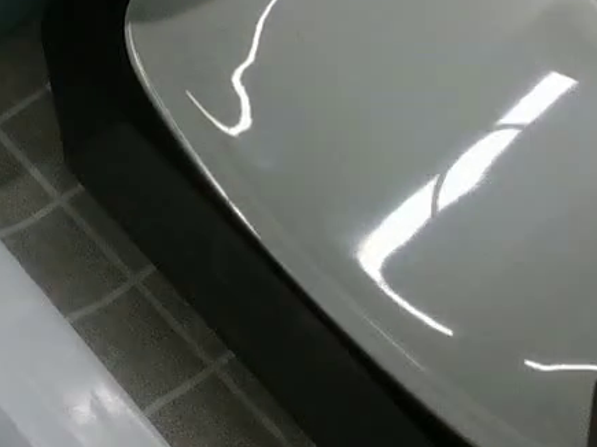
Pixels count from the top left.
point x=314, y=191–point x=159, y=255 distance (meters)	0.06
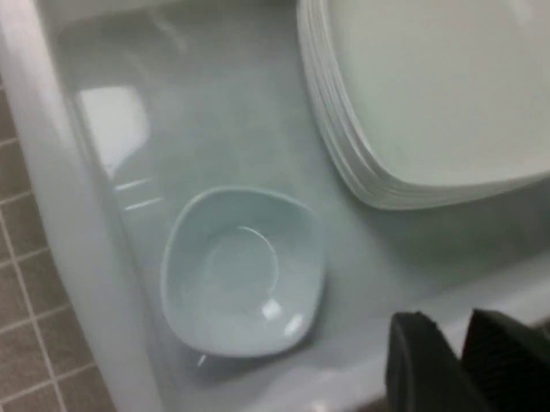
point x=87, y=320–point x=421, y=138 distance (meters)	0.26
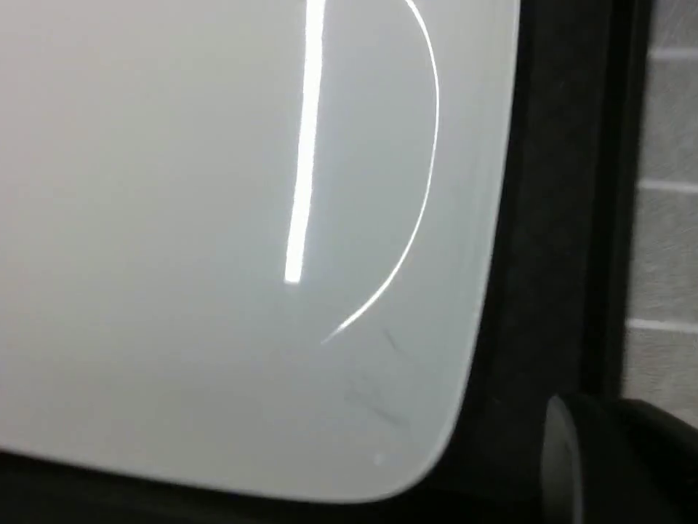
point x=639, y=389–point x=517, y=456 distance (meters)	0.05
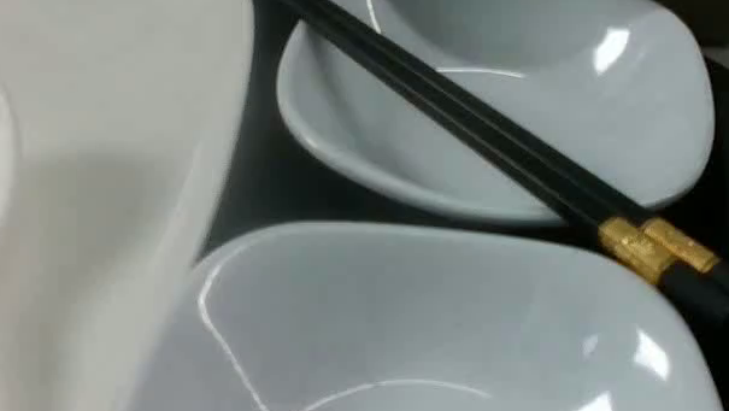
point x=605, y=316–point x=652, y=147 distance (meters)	0.07
